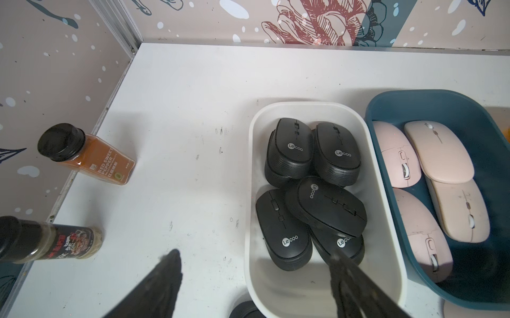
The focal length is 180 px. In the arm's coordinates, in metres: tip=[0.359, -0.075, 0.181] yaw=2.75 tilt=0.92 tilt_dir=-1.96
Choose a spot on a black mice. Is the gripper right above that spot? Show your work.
Black mice: pixel (325, 209)
Where the gripper would land: (255, 251)
Gap right in the picture ~ 0.084 m
Gap up in the picture ~ 0.042 m
Picture right, in the arm's axes = (cos(yaw), sin(yaw)) = (cos(2.75), sin(2.75)) = (-0.924, 0.382)
Picture up, in the arm's axes = (-sin(yaw), cos(yaw)) = (-0.382, -0.924)
Move = gap right * picture right + gap up * picture up = 0.084 * (-0.924, 0.382) + 0.042 * (-0.382, -0.924) = (-0.094, -0.007) m
Target = tip + move = (0.359, -0.075) + (-0.094, -0.007) = (0.265, -0.082) m
Length of the move = sqrt((-0.094)**2 + (-0.007)**2) = 0.094 m
Lined up (within 0.02 m)? 0.094 >= 0.02, so no
